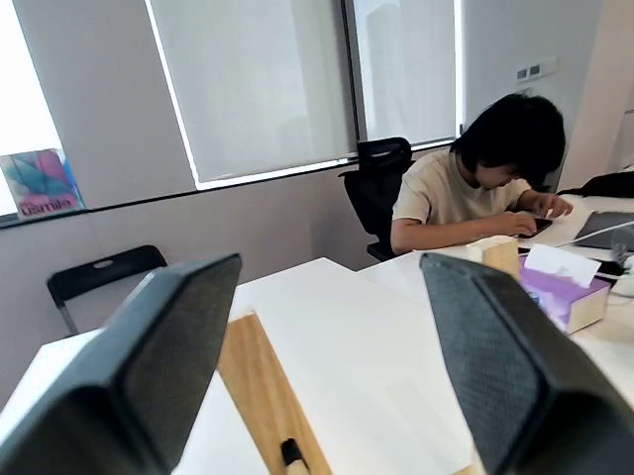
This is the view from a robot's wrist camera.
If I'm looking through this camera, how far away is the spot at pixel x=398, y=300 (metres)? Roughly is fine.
The spot at pixel x=398, y=300 sits about 0.57 m away.
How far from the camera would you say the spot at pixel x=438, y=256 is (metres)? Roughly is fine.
Approximately 0.09 m.
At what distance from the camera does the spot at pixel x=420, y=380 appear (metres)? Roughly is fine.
Roughly 0.38 m.
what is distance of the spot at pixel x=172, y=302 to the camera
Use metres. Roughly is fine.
Roughly 0.06 m.
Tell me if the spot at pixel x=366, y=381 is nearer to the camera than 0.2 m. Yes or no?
no
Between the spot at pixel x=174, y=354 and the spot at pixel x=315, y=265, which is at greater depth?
The spot at pixel x=315, y=265 is further away.
